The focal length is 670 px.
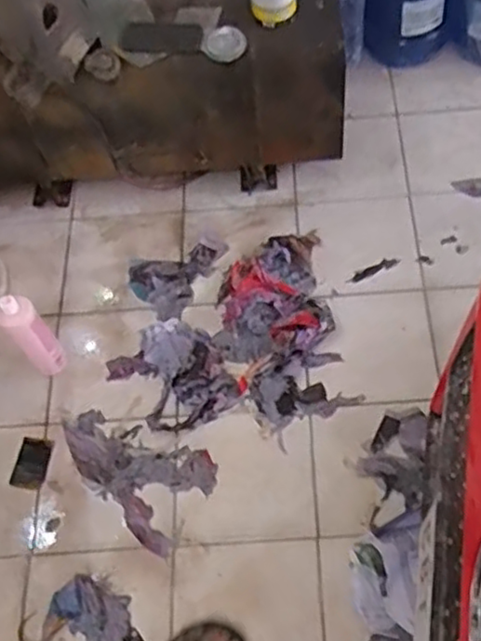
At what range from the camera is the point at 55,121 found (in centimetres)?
163.4

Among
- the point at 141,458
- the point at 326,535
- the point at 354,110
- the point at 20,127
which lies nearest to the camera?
the point at 326,535

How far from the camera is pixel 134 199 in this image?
6.013 ft

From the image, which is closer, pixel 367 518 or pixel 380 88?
pixel 367 518

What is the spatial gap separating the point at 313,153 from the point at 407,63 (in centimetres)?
47.3

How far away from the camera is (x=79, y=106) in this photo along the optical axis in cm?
158.7

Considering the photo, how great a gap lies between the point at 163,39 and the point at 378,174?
604 mm

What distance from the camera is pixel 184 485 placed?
54.95 inches

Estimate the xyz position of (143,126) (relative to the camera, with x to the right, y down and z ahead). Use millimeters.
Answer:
(-218, -439, 1639)

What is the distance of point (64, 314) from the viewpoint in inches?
66.10

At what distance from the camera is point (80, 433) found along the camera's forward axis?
148.5 cm

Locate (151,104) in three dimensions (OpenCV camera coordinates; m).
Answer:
(-0.195, -0.476, 1.596)

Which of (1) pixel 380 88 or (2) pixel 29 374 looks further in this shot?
(1) pixel 380 88

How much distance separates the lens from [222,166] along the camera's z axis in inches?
69.42

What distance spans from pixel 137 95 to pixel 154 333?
0.522 m

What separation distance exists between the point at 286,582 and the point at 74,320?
83.1cm

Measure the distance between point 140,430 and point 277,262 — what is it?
0.521 m

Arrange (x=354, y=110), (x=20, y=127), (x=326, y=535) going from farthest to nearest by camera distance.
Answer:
(x=354, y=110) > (x=20, y=127) > (x=326, y=535)

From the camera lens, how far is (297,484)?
4.481 feet

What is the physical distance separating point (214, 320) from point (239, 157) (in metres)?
0.432

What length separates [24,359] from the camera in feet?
4.922

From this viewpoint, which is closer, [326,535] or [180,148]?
[326,535]

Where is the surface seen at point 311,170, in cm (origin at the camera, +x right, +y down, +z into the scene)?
(18.6, -38.2, 178.8)
